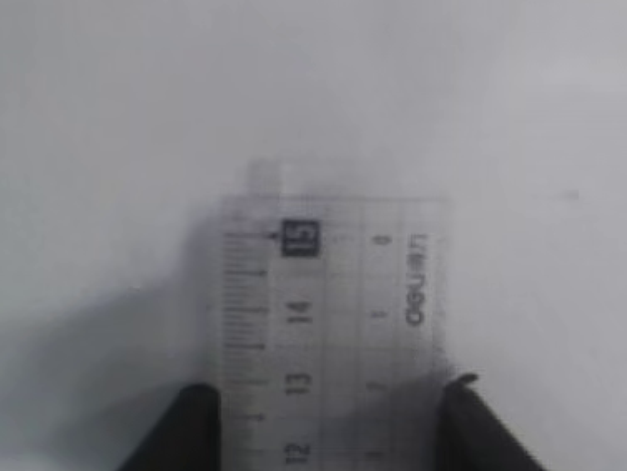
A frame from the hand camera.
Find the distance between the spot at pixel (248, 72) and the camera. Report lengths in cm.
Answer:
11.0
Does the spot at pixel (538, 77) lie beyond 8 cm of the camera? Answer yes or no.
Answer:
yes
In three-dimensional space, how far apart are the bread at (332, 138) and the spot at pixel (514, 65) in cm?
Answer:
not in the image
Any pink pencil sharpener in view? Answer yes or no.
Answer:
no
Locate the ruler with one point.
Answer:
(330, 312)
